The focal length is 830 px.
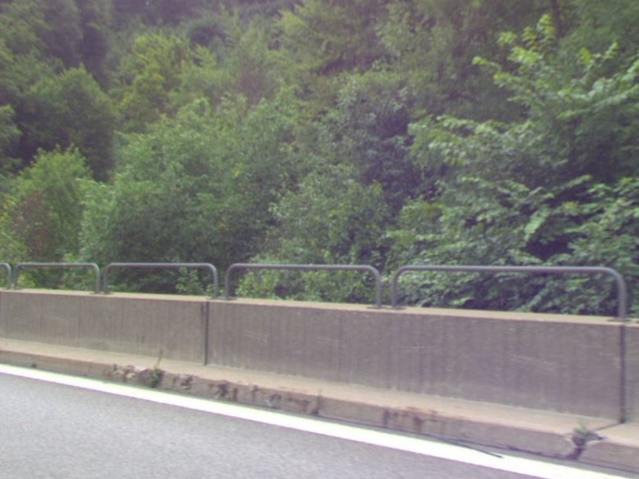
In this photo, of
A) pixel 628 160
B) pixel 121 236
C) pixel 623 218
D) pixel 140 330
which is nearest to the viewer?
pixel 140 330

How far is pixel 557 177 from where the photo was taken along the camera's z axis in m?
13.0

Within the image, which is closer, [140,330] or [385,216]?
[140,330]

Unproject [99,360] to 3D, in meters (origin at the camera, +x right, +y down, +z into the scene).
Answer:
(-2.69, 1.45, 10.56)

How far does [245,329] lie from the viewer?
893 cm

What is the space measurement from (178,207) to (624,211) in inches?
808

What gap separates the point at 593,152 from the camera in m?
12.7

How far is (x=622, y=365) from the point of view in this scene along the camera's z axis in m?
5.93

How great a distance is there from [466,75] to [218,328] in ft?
38.5

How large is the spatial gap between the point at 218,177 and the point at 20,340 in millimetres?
21785

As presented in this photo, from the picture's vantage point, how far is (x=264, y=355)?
342 inches

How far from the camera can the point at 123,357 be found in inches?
415

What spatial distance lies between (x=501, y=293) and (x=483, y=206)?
6.77 ft

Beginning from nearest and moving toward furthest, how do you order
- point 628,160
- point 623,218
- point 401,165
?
1. point 623,218
2. point 628,160
3. point 401,165

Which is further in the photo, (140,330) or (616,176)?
(616,176)

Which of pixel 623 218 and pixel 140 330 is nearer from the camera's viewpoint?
pixel 140 330

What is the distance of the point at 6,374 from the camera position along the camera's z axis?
10.6 m

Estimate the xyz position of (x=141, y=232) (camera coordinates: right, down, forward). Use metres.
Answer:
(-6.16, -0.22, 29.65)

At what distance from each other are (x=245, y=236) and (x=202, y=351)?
2121 centimetres

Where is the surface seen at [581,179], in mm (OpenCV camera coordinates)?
(4388, -977, 13604)

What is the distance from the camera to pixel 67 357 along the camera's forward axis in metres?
10.9

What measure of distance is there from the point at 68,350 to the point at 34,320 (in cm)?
101

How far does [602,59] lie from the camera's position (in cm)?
1201
